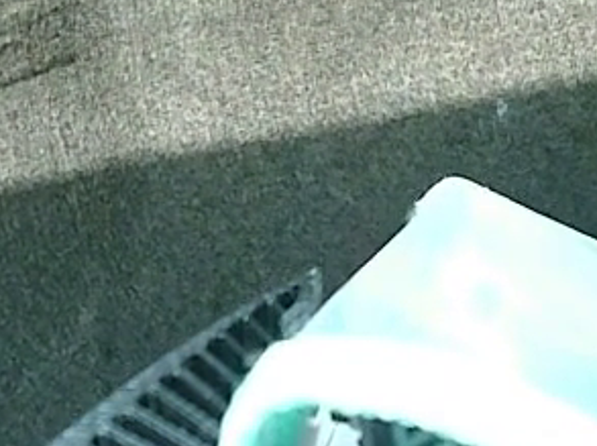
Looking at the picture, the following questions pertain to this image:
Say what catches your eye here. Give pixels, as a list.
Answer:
- pouch [575, 330]

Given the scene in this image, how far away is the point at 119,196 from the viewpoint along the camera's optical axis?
11.48 inches

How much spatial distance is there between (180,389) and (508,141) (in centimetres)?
17.2

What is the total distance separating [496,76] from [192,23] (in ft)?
0.310

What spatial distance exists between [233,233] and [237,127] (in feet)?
0.105

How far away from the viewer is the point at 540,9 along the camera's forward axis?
0.256m

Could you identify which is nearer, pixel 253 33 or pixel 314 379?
pixel 314 379

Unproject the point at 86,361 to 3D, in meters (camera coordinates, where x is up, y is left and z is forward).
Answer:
(-0.042, 0.064, 0.295)

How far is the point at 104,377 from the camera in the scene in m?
0.293

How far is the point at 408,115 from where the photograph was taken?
0.267m

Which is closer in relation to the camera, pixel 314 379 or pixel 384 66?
pixel 314 379

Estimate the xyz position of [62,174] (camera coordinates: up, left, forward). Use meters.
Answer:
(0.016, 0.073, 0.297)

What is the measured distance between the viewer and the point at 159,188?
0.288 m

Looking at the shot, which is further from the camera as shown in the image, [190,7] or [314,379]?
[190,7]

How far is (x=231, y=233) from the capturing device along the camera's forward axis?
0.281 m

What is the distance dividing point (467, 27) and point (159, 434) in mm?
190

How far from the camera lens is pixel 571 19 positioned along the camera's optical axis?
25.3 centimetres

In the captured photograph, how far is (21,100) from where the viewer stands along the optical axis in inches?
11.88
